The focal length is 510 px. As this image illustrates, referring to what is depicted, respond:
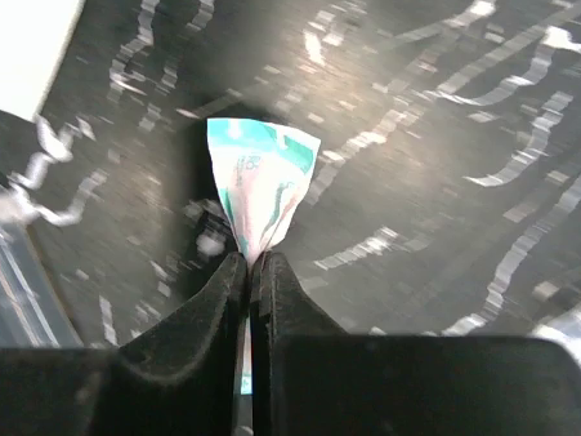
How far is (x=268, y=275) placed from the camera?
0.391ft

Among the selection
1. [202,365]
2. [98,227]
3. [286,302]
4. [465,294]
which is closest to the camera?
[202,365]

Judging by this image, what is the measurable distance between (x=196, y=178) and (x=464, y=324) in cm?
10.9

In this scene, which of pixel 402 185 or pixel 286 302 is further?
pixel 402 185

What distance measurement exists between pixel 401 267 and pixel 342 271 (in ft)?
0.068

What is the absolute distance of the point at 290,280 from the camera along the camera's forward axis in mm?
115

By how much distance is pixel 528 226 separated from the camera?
17.5 cm

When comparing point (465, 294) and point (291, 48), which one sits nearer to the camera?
point (291, 48)

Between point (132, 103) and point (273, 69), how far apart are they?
4.3 cm

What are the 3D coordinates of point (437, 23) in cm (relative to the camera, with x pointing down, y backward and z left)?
(-5.8, -14.9, -4.4)

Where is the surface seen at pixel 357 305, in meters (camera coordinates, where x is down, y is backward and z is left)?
(0.030, -0.179, -0.023)

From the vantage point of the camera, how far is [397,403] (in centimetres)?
3.2

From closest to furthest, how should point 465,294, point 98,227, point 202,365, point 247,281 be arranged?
1. point 202,365
2. point 247,281
3. point 98,227
4. point 465,294

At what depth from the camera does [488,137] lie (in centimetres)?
16.3

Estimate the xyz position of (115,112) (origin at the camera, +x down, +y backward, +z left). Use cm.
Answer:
(-3.1, -14.8, 5.2)

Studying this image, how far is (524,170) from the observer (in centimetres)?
16.8

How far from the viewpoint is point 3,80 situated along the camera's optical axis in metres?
0.133

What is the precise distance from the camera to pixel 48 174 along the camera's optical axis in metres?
0.152

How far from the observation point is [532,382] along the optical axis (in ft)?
0.107

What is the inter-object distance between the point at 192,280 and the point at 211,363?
90 mm

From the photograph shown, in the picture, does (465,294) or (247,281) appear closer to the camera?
(247,281)

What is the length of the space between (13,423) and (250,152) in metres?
0.112

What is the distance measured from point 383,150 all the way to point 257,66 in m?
0.047
